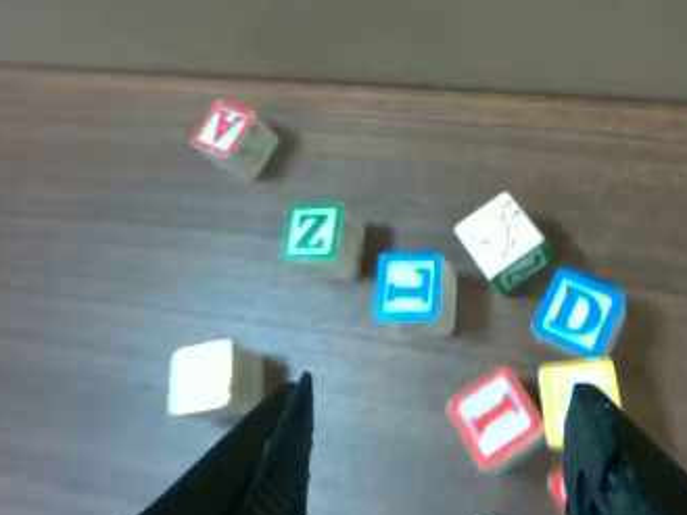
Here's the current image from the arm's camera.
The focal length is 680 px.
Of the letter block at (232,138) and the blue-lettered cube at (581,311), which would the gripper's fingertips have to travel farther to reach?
the letter block
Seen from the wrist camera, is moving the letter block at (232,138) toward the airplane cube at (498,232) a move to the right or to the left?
right
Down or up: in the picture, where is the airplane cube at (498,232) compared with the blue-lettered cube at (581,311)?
up
